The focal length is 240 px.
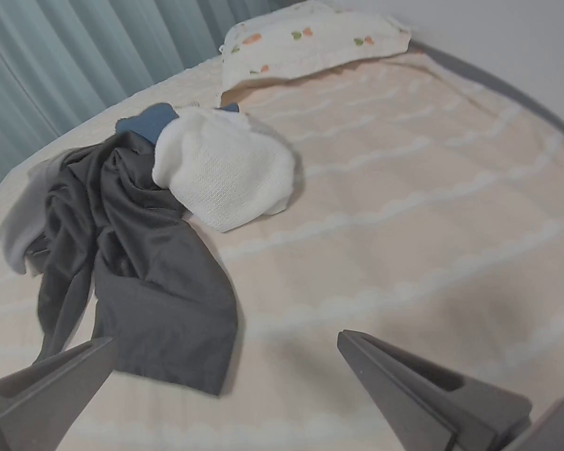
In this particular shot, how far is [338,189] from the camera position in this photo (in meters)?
0.257

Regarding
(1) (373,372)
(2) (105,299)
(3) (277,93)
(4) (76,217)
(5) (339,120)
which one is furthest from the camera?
(3) (277,93)

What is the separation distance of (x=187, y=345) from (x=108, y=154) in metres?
0.245

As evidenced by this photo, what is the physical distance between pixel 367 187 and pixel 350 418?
20.3 cm

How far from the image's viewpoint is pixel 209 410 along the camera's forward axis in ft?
0.470

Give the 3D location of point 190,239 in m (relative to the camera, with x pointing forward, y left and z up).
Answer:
(0.228, 0.090, -0.015)

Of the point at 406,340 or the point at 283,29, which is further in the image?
the point at 283,29

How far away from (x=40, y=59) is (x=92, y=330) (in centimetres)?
167.5

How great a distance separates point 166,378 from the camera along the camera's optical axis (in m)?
0.156

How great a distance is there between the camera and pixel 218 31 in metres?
1.045

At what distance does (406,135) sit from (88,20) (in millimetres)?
1541

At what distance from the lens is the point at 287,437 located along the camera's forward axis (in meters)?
0.128

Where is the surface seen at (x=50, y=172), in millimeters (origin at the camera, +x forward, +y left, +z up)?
(240, 325, 77)

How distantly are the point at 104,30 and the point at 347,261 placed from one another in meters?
1.544

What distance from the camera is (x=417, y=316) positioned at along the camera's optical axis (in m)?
0.166

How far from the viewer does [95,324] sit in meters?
0.188

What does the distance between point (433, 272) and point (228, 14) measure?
1448mm

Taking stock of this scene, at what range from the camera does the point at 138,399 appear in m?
0.149

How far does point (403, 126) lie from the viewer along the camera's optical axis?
30.5 centimetres

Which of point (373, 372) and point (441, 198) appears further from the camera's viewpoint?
point (441, 198)

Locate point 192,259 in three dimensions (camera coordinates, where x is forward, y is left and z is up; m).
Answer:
(0.214, 0.082, -0.032)

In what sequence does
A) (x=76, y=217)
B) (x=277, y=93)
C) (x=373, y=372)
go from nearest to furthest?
(x=373, y=372) < (x=76, y=217) < (x=277, y=93)

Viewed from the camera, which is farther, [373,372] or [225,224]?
[225,224]
